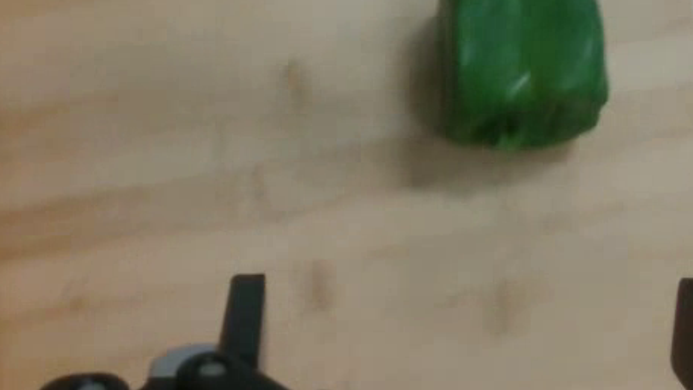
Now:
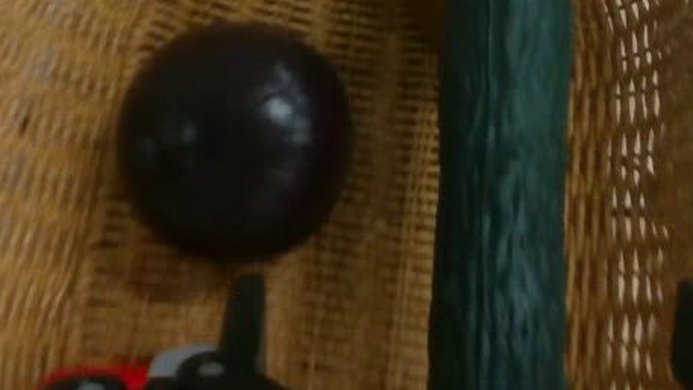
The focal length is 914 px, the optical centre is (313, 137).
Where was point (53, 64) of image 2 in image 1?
out of view
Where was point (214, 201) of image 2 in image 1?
out of view
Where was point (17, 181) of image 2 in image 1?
out of view
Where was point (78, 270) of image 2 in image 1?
out of view
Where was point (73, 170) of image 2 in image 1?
out of view
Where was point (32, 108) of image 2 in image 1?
out of view
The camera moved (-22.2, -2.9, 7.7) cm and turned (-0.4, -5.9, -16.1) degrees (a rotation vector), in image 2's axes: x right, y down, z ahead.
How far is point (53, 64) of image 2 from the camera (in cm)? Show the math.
Match in image 1: out of view, so can't triangulate
Depth ~ 34.5 cm
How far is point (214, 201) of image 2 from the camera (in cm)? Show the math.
Match in image 1: out of view, so can't triangulate
Depth ~ 28.3 cm
